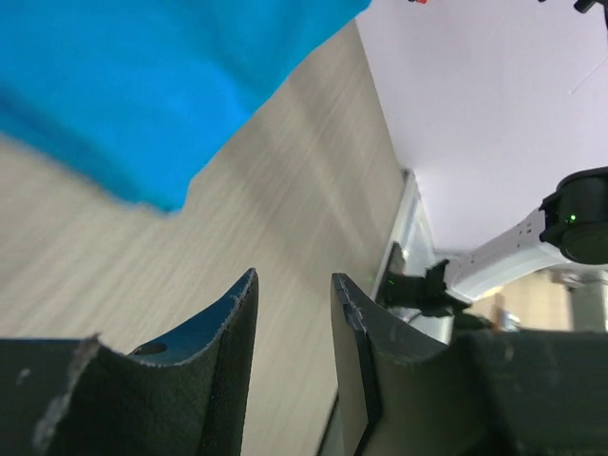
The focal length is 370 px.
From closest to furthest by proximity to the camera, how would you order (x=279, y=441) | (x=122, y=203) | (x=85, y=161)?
(x=85, y=161)
(x=122, y=203)
(x=279, y=441)

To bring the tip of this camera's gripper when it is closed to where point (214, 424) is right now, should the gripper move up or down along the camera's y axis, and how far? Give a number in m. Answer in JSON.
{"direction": "down", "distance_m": 0.017}

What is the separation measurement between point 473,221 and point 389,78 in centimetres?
41.9

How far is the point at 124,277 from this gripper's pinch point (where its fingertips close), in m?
0.172

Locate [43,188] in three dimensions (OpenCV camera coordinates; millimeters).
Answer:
(-157, -25, 222)

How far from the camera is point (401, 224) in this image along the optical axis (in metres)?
0.779

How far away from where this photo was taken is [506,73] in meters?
0.640

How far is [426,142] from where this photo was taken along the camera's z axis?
31.36 inches

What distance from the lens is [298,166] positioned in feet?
1.514

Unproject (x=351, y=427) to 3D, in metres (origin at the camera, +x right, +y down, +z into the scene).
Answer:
(0.011, 0.047, 0.089)

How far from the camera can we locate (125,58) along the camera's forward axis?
9.93 inches

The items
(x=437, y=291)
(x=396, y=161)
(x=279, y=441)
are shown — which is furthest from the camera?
(x=396, y=161)

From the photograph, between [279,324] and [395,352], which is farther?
[279,324]

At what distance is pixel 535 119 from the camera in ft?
2.222

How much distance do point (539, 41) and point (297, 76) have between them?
0.418m

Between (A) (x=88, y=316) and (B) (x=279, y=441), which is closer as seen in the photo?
(A) (x=88, y=316)

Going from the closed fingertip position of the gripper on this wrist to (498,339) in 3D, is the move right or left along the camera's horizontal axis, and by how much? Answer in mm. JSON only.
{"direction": "right", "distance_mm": 21}

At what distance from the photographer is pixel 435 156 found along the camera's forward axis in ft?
2.673

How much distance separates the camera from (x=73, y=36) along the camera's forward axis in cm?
22.4

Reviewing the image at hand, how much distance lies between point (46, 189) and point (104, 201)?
0.036m

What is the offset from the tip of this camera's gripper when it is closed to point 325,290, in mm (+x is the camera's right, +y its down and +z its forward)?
(31, 64, 364)

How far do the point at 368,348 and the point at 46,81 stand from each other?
24.0 centimetres

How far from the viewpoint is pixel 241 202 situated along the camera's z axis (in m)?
0.372

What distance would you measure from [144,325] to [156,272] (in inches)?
1.59

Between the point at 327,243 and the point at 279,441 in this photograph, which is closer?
the point at 279,441

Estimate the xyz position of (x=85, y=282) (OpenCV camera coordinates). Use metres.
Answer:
(-0.144, 0.034, 0.242)

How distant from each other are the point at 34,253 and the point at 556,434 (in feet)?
0.852
